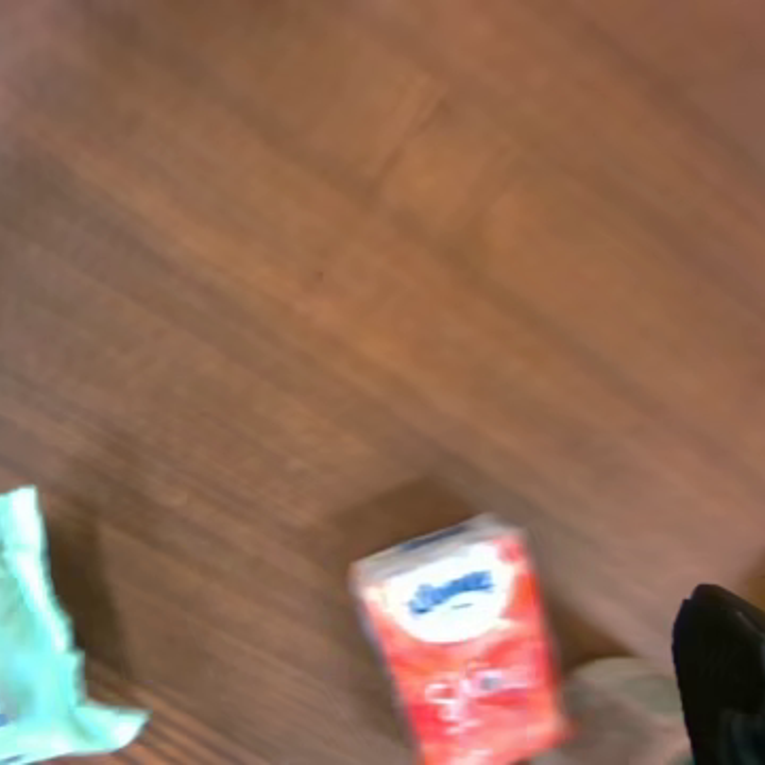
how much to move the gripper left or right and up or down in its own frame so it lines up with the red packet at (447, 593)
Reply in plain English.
It's 1.5 in right and 3.2 in down.

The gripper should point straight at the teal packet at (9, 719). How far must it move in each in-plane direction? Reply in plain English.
About 3.6 in left and 4.1 in down.

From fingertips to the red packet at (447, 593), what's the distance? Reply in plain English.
approx 5.1 in

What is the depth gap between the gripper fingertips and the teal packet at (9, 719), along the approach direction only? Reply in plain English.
Around 2.6 in forward.

